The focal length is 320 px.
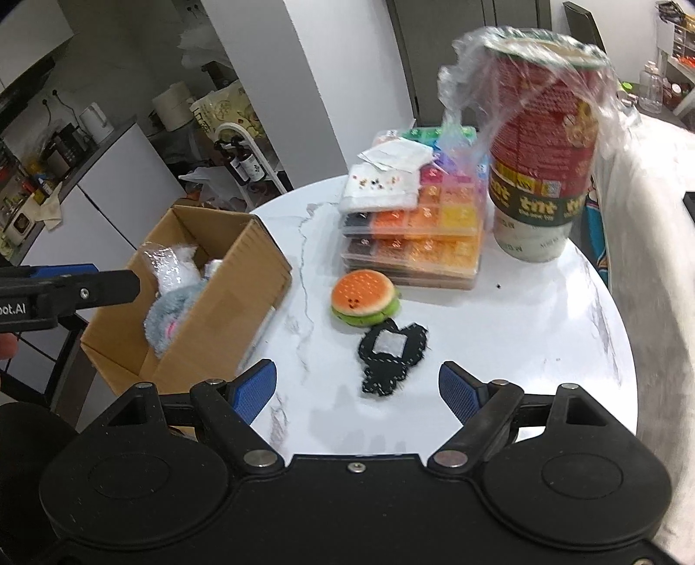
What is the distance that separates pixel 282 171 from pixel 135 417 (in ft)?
3.909

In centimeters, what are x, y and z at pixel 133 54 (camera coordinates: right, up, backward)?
(-155.7, 162.8, -139.3)

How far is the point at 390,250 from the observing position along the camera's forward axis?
294mm

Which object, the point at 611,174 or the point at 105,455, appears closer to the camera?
the point at 105,455

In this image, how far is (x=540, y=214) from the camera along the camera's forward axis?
24.0cm

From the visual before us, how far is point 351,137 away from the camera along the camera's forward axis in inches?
40.35

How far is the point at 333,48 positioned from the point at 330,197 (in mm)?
736

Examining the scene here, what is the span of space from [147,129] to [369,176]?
2201 millimetres

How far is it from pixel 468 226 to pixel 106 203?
173.4 cm

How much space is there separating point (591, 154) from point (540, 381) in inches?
7.38

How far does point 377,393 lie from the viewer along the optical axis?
26.0 centimetres

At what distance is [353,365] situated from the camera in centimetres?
28.3

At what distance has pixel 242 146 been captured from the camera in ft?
3.286

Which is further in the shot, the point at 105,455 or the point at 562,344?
the point at 562,344

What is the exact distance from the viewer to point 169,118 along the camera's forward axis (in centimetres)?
145.7

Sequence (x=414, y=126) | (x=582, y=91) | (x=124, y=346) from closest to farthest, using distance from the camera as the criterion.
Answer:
(x=582, y=91) < (x=124, y=346) < (x=414, y=126)

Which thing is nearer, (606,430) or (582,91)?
(606,430)

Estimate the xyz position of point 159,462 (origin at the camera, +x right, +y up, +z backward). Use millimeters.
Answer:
(-39, -34, -48)

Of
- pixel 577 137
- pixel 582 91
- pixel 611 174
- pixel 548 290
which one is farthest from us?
pixel 611 174

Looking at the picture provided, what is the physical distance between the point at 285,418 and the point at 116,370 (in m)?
0.194

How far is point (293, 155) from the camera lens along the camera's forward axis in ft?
3.394

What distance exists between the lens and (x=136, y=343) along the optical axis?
0.321 meters

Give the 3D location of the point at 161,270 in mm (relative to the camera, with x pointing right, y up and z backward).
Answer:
(-220, 19, -319)
